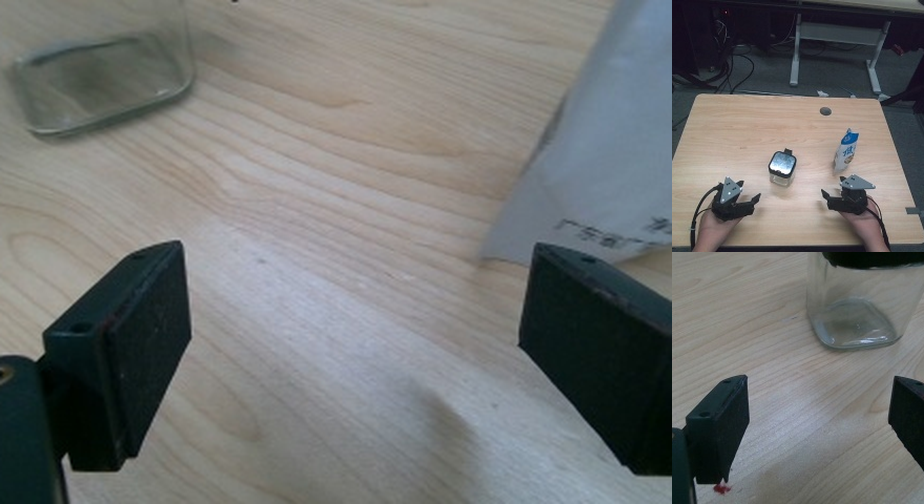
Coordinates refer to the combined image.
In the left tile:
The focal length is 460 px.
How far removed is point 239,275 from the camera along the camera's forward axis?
14.1 cm

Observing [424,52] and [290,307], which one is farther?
[424,52]

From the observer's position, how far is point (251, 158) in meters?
0.172

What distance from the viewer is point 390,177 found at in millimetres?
170

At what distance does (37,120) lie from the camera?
0.162 meters

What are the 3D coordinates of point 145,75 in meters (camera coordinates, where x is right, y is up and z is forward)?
(-0.072, 0.067, 0.171)

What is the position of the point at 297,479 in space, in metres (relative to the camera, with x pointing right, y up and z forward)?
(-0.009, -0.054, 0.108)

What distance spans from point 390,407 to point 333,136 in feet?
0.349

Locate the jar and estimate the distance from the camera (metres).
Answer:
(95, 62), 0.157 metres

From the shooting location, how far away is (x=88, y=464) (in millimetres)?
67

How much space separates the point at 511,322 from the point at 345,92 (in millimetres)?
119

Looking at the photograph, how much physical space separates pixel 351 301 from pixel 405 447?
4.3 centimetres

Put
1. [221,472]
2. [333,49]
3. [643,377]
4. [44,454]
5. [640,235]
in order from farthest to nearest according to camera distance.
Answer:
[333,49]
[640,235]
[221,472]
[643,377]
[44,454]

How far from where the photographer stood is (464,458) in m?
0.114

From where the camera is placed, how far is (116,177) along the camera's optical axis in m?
0.162

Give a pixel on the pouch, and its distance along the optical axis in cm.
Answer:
(653, 126), 10.6 cm

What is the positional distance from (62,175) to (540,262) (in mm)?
158

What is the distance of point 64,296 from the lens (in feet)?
0.435

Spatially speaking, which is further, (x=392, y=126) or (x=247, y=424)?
(x=392, y=126)
